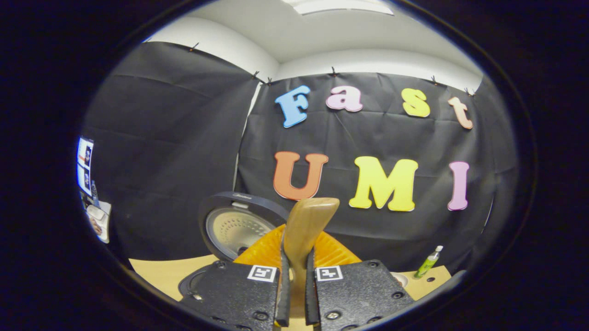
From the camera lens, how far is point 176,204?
2.194 feet

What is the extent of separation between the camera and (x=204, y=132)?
2.669 ft

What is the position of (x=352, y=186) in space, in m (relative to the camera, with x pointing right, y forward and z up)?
(0.302, 0.733, -0.108)

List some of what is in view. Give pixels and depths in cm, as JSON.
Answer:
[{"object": "cooker lid", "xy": [237, 227], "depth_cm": 29.1}]

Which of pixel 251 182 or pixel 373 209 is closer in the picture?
pixel 373 209

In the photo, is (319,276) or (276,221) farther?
(276,221)

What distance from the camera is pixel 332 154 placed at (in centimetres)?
81.8

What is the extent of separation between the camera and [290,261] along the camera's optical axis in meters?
0.091

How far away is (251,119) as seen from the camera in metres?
1.066

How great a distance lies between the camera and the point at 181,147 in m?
0.695

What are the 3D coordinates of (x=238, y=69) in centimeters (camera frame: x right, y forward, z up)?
(-48.7, 93.9, 96.7)

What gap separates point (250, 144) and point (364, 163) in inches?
29.82

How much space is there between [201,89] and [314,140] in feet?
2.903

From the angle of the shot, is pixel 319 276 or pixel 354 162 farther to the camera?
pixel 354 162

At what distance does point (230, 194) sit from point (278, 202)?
60.4 centimetres

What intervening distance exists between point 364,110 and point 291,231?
0.941 meters

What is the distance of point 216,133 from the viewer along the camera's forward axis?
0.884 metres

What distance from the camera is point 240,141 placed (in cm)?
104.4
